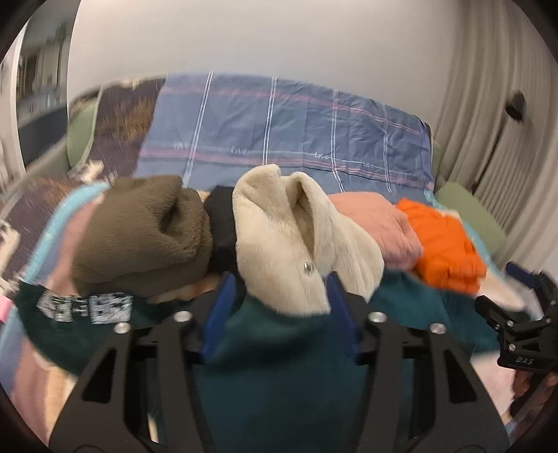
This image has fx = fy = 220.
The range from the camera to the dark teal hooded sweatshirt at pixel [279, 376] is 22.8 centimetres.
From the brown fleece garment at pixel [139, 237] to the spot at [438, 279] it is 56.7 centimetres.
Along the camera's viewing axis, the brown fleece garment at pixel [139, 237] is 24.5 centimetres out.
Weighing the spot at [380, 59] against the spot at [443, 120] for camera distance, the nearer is the spot at [380, 59].
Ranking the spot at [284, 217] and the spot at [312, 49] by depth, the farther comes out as the spot at [312, 49].
